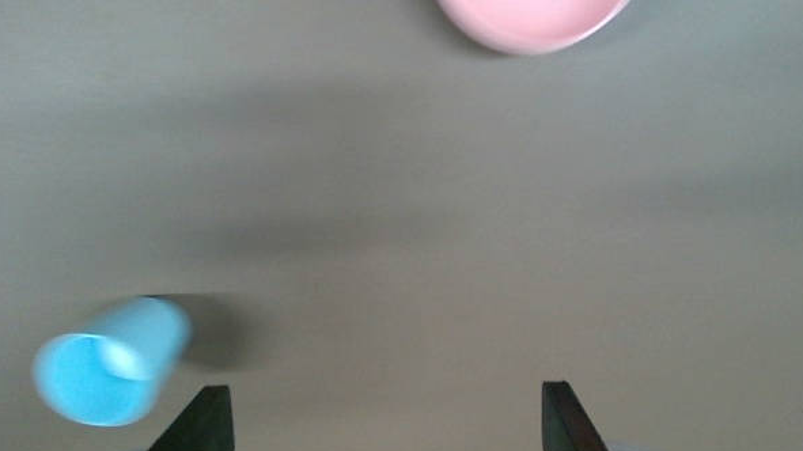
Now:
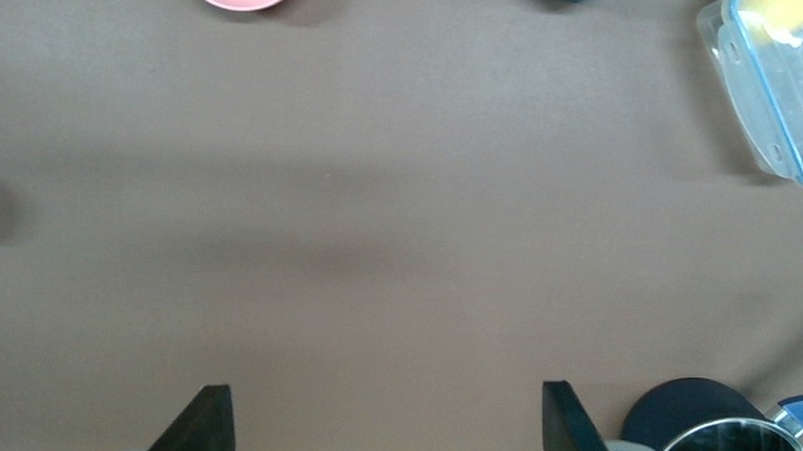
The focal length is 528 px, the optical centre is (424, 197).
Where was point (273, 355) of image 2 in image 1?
hidden
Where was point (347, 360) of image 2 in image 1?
[654, 444]
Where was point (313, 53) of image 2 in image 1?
[602, 85]
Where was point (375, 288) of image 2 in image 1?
[689, 360]
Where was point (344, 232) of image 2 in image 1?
[650, 302]
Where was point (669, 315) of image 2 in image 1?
out of view
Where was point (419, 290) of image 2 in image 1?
[745, 355]
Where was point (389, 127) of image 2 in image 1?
[707, 164]
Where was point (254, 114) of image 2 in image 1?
[528, 175]
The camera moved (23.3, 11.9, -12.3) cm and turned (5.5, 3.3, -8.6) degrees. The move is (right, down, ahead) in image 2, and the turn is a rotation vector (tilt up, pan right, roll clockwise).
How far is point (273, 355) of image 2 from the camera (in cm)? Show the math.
In image 1: hidden, so can't triangulate
Depth by eye ≈ 59.1 cm
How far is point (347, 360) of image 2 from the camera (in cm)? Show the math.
In image 1: (654, 444)
Lens distortion: small
Corrected for the turn = (654, 444) rotated by (-5.5, -3.3, 8.6) degrees = (586, 534)
Parallax in x = 586 - 347 = 239 px
Pixels from centre = 586 - 424 = 162 px
Depth = (focal length * move right - pixels from centre * move ahead) / parallax = (528 * 23.3 - 162 * (-12.3)) / 239 = (12302.4 - (-1992.6)) / 239 = 14295 / 239 = 59.8 cm
